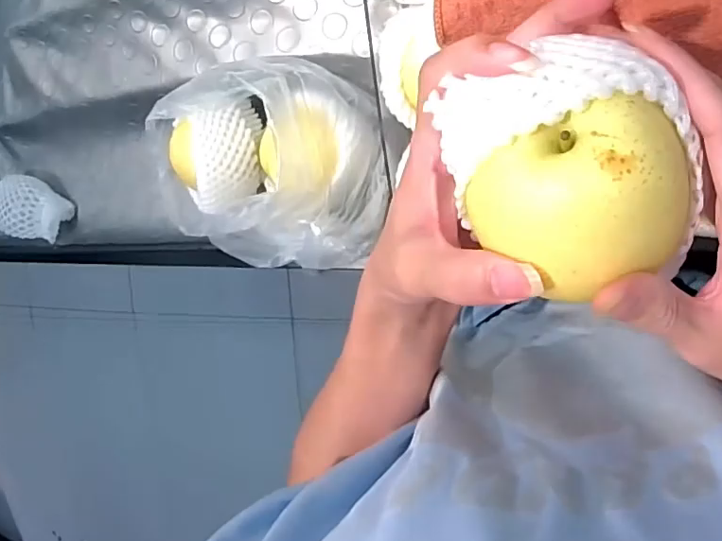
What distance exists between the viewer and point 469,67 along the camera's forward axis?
0.175m

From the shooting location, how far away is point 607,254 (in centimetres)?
16.7

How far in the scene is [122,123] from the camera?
0.591 metres

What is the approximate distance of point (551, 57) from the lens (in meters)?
0.167

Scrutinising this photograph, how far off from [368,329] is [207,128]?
0.251 m

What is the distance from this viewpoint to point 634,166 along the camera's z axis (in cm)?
15.5

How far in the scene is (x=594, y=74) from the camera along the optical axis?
15.6 cm

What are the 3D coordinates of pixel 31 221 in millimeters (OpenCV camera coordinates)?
(-400, -56, 615)

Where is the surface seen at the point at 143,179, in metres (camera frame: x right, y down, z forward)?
(-0.241, -0.097, 0.602)

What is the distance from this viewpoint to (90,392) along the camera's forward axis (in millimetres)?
2250

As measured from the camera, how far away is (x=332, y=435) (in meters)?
0.350

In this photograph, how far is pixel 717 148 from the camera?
0.163m

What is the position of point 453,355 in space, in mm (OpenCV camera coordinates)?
(65, 61, 407)
